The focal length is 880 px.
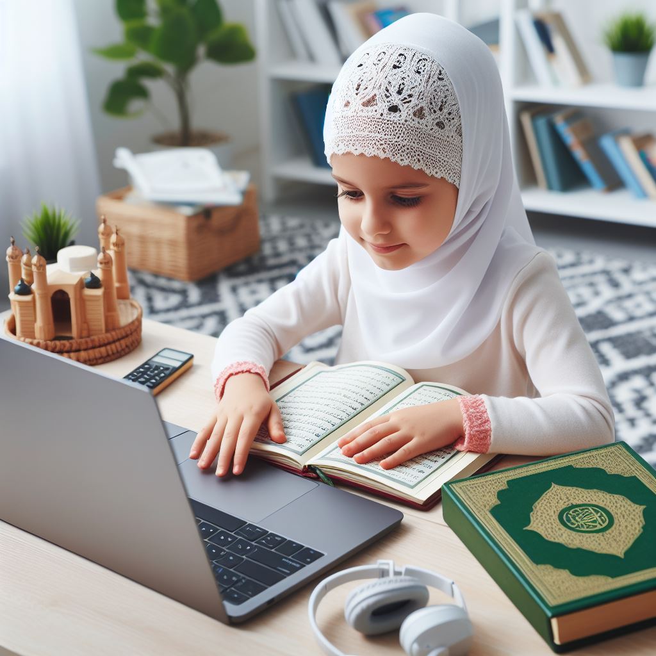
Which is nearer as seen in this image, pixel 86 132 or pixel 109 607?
pixel 109 607

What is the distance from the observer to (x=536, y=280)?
109 centimetres

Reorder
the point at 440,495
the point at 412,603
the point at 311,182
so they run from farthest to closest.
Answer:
the point at 311,182, the point at 440,495, the point at 412,603

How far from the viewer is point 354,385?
1.09 meters

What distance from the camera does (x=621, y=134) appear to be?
3.22m

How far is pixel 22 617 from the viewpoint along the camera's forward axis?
2.48 ft

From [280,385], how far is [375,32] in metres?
2.69

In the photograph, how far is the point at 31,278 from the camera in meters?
1.23

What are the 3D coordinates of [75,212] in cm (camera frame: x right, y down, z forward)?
(-92, -42, 321)

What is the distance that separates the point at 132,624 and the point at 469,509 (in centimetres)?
32

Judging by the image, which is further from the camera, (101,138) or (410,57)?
(101,138)

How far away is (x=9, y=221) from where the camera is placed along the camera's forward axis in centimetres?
305

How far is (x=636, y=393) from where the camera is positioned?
2211mm

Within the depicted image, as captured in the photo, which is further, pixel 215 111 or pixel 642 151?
pixel 215 111

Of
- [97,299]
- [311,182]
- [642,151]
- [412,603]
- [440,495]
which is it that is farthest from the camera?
[311,182]

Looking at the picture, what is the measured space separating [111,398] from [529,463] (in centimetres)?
42

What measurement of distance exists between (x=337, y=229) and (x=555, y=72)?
991mm

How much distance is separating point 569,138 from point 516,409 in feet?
8.17

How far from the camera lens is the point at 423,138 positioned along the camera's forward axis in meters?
1.00

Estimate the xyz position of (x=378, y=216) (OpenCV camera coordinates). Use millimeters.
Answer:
(59, -129, 1021)

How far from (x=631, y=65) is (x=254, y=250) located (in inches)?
57.5

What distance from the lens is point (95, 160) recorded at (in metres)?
3.26

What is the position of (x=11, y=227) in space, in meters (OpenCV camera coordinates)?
(-1.10, -0.35, 3.05)
